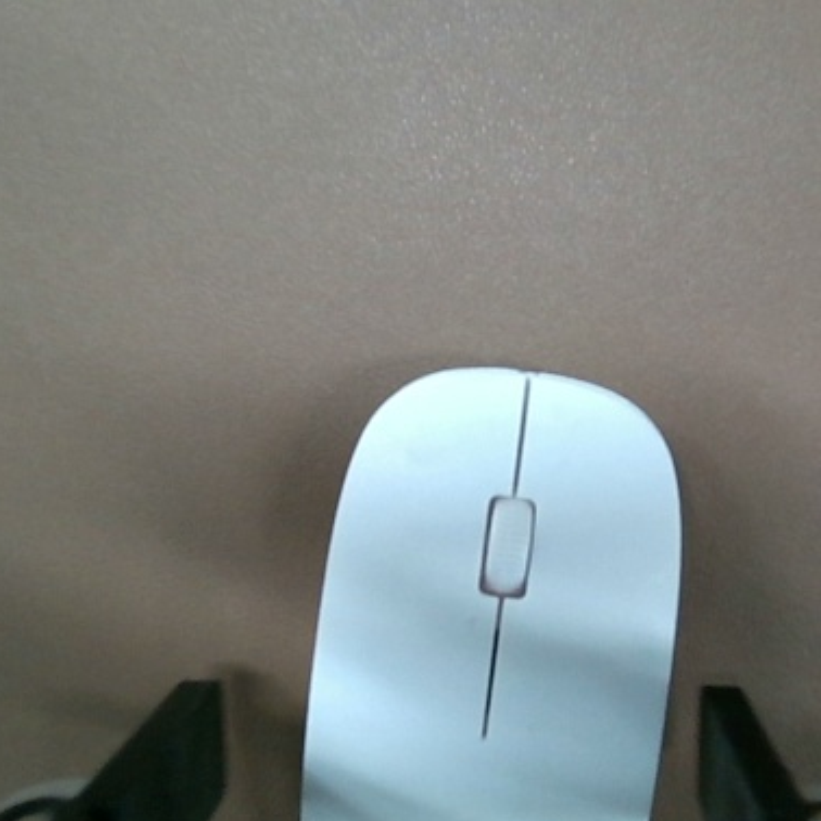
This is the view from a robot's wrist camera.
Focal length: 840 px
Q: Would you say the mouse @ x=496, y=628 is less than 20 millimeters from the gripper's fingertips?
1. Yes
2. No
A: 2
